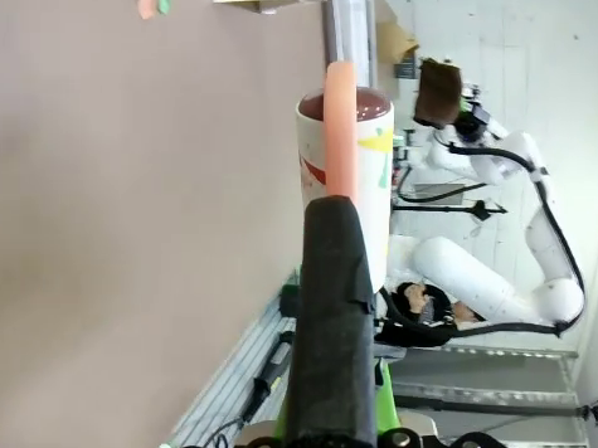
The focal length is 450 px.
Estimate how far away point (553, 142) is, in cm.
347.6
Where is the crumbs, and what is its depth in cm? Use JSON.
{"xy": [146, 5], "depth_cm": 27.8}
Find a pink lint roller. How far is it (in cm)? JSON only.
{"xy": [340, 166], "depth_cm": 16.8}
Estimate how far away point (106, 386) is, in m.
0.28
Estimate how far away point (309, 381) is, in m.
0.10
